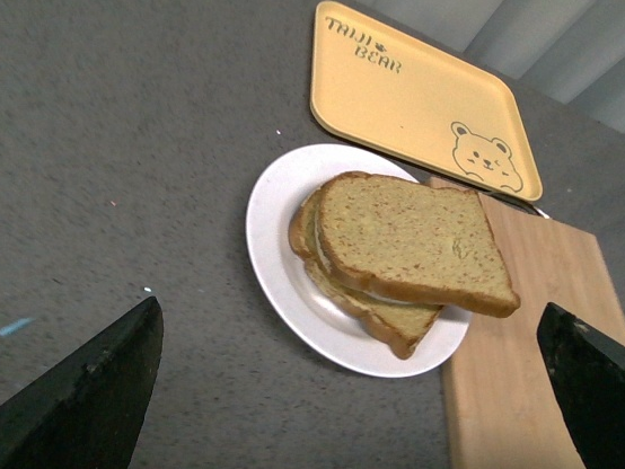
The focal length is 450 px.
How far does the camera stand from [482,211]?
36.5 centimetres

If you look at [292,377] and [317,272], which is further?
[317,272]

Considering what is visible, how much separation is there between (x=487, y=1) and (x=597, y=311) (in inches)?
16.79

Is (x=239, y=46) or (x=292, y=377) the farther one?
(x=239, y=46)

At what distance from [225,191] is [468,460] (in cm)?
26.9

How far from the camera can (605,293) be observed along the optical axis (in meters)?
0.494

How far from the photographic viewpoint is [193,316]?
295 millimetres

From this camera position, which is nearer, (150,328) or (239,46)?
(150,328)

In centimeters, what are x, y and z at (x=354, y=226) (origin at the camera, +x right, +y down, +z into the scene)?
(3.0, -0.6, 31.8)

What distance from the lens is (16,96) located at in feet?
1.063

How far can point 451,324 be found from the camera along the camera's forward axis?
0.353 meters

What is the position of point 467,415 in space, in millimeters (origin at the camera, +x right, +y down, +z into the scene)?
(116, 136, 338)

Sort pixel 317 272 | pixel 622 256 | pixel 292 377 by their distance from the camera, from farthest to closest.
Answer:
pixel 622 256
pixel 317 272
pixel 292 377

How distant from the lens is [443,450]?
1.072 feet

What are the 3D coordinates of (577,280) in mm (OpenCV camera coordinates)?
(284, 49, 484)

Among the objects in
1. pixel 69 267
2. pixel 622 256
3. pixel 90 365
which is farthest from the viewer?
pixel 622 256

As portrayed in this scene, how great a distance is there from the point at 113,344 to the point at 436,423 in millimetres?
309

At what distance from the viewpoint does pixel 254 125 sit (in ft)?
1.355

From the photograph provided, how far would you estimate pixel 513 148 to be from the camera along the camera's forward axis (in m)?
0.592

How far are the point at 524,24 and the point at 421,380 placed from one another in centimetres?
55.5

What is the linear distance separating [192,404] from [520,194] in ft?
1.458

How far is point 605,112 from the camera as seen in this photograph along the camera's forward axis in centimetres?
76.9

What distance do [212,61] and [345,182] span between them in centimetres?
19.7
